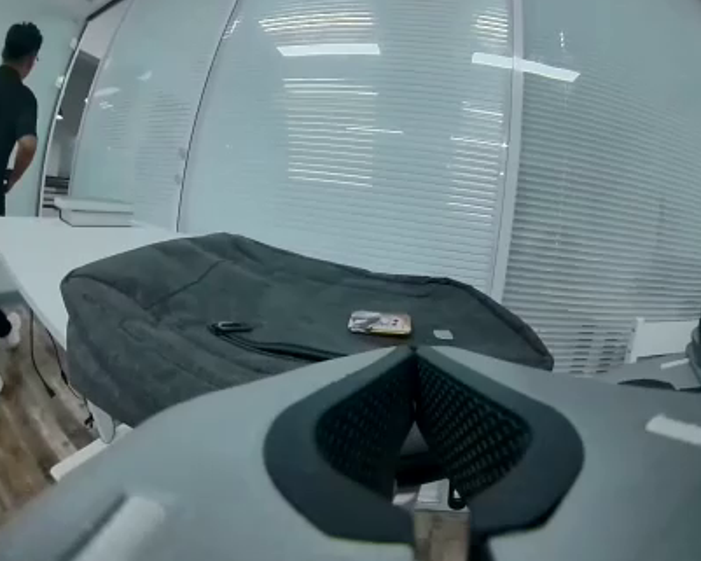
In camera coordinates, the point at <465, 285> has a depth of 390 millimeters.
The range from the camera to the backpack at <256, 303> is 291 millimeters.
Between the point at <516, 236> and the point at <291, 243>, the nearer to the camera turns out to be the point at <516, 236>.
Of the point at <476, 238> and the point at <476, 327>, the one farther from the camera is the point at <476, 238>.
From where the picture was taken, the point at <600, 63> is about 430 millimeters away.
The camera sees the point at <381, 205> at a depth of 753 millimeters.
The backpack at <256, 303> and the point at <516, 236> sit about 689 millimeters from each other.
